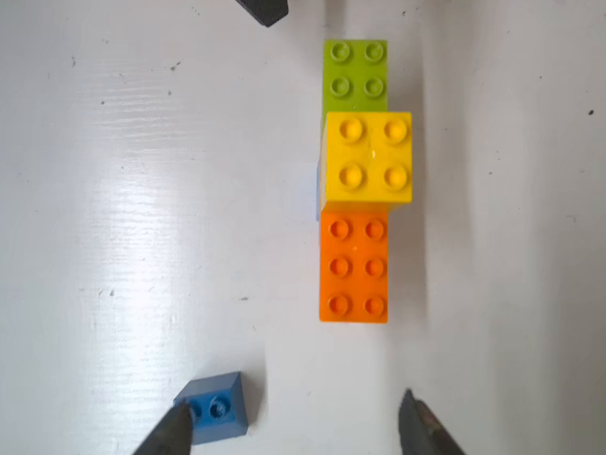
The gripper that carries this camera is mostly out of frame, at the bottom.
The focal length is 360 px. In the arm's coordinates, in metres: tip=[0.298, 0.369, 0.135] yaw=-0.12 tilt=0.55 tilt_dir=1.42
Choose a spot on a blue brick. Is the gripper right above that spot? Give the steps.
Blue brick: at (212, 396)
Spot straight below the gripper: (285, 330)
Error right in the image ≈ -0.039 m
Error up in the image ≈ -0.028 m
Image right, in the arm's axes = (cos(yaw), sin(yaw)) = (cos(-0.12), sin(-0.12)) = (0.993, -0.120)
Image up, in the arm's axes = (-sin(yaw), cos(yaw)) = (0.120, 0.993)
Move = error right × image right + error up × image up = -0.039 × (0.993, -0.120) + (-0.028) × (0.120, 0.993) = (-0.042, -0.023) m
New position = tip + move = (0.298, 0.369) + (-0.042, -0.023) = (0.256, 0.346) m
Distance to move = √((-0.042)² + (-0.023)²) = 0.048 m
Lined up (within 0.02 m)? 0.048 ≥ 0.02, so no
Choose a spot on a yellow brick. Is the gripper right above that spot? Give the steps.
Yellow brick: at (366, 140)
Spot straight below the gripper: (285, 330)
Error right in the image ≈ 0.029 m
Error up in the image ≈ 0.082 m
Image right, in the arm's axes = (cos(yaw), sin(yaw)) = (cos(-0.12), sin(-0.12)) = (0.993, -0.120)
Image up, in the arm's axes = (-sin(yaw), cos(yaw)) = (0.120, 0.993)
Move = error right × image right + error up × image up = 0.029 × (0.993, -0.120) + 0.082 × (0.120, 0.993) = (0.039, 0.078) m
New position = tip + move = (0.298, 0.369) + (0.039, 0.078) = (0.337, 0.447) m
Distance to move = √(0.039² + 0.078²) = 0.087 m
Lined up (within 0.02 m)? 0.087 ≥ 0.02, so no
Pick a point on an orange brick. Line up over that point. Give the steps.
Orange brick: at (355, 232)
Spot straight below the gripper: (285, 330)
Error right in the image ≈ 0.033 m
Error up in the image ≈ 0.052 m
Image right, in the arm's axes = (cos(yaw), sin(yaw)) = (cos(-0.12), sin(-0.12)) = (0.993, -0.120)
Image up, in the arm's axes = (-sin(yaw), cos(yaw)) = (0.120, 0.993)
Move = error right × image right + error up × image up = 0.033 × (0.993, -0.120) + 0.052 × (0.120, 0.993) = (0.039, 0.048) m
New position = tip + move = (0.298, 0.369) + (0.039, 0.048) = (0.337, 0.417) m
Distance to move = √(0.039² + 0.048²) = 0.062 m
Lined up before the move (within 0.02 m)? 0.062 ≥ 0.02, so no
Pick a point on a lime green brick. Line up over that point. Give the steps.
Lime green brick: at (355, 84)
Spot straight below the gripper: (285, 330)
Error right in the image ≈ 0.034 m
Error up in the image ≈ 0.121 m
Image right, in the arm's axes = (cos(yaw), sin(yaw)) = (cos(-0.12), sin(-0.12)) = (0.993, -0.120)
Image up, in the arm's axes = (-sin(yaw), cos(yaw)) = (0.120, 0.993)
Move = error right × image right + error up × image up = 0.034 × (0.993, -0.120) + 0.121 × (0.120, 0.993) = (0.048, 0.116) m
New position = tip + move = (0.298, 0.369) + (0.048, 0.116) = (0.346, 0.485) m
Distance to move = √(0.048² + 0.116²) = 0.126 m
Lined up before the move (within 0.02 m)? 0.126 ≥ 0.02, so no
